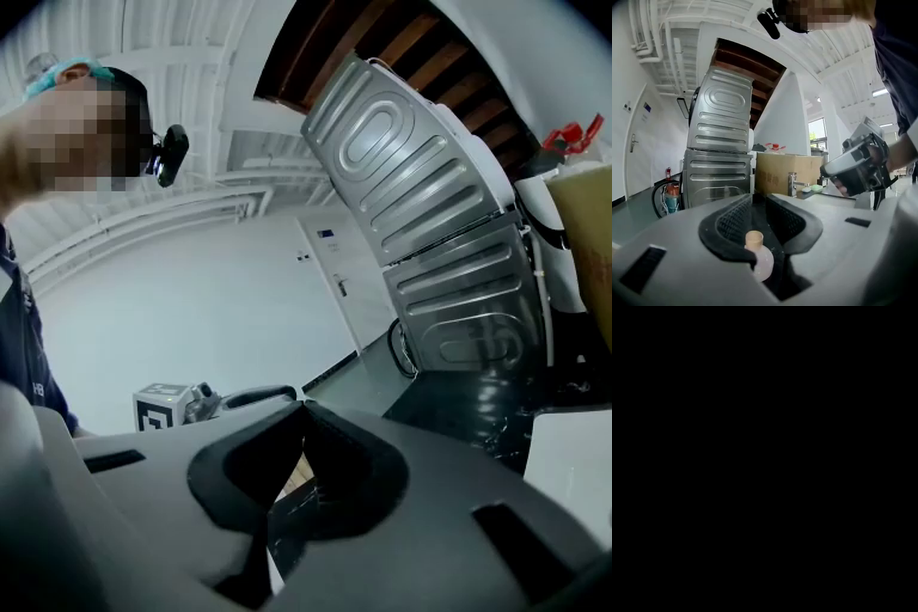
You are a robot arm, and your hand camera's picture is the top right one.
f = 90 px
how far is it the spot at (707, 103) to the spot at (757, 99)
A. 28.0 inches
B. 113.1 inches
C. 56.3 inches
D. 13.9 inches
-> C
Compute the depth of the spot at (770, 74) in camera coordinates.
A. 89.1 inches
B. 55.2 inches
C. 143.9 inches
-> B
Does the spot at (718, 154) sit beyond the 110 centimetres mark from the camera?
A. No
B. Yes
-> A
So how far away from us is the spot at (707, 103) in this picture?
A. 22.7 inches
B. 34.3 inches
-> A
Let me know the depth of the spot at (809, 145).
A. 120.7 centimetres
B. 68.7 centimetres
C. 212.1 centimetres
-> A
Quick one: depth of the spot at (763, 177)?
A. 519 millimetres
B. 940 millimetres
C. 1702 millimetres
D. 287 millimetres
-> B
